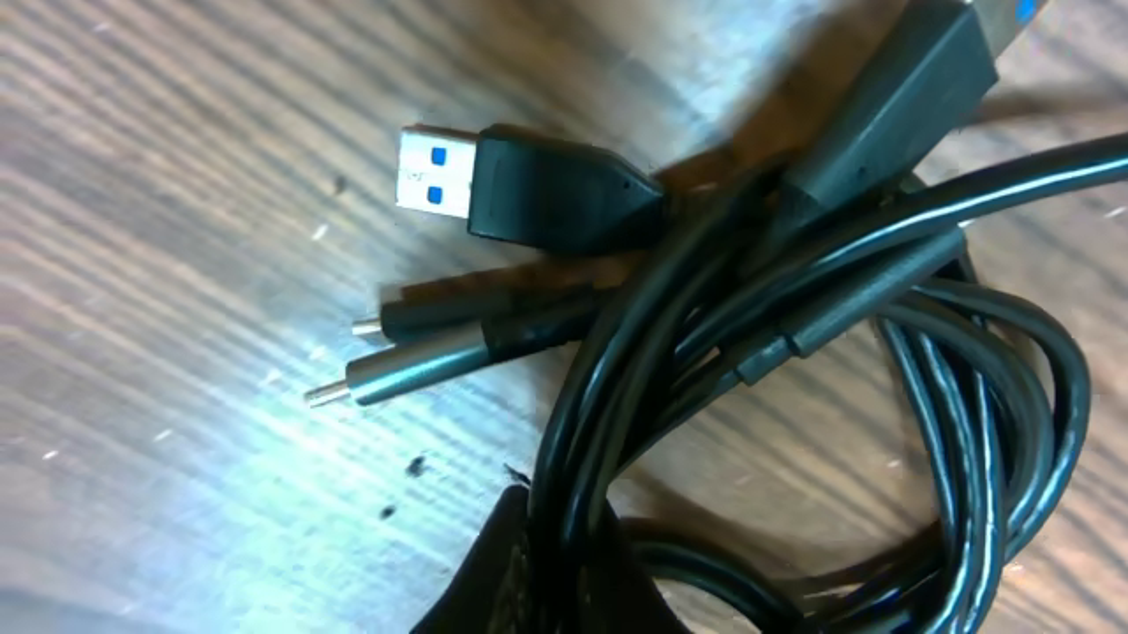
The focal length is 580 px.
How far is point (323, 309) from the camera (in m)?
0.103
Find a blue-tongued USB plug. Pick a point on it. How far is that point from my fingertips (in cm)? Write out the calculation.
Where the fingertips would meet: at (560, 520), depth ~ 9.5 cm
Blue-tongued USB plug: at (504, 184), depth ~ 9.0 cm
Ahead = object depth - fingertip depth = 9.0 - 9.5 = -0.5 cm
Right of the fingertips ~ -0.9 cm
Down from the fingertips ~ -5.5 cm
Straight-line distance = sqrt(ahead**2 + right**2 + down**2) = sqrt((-0.5)**2 + (-0.9)**2 + (-5.5)**2) = 5.6 cm
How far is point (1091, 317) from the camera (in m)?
0.101
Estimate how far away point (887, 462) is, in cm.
11.2
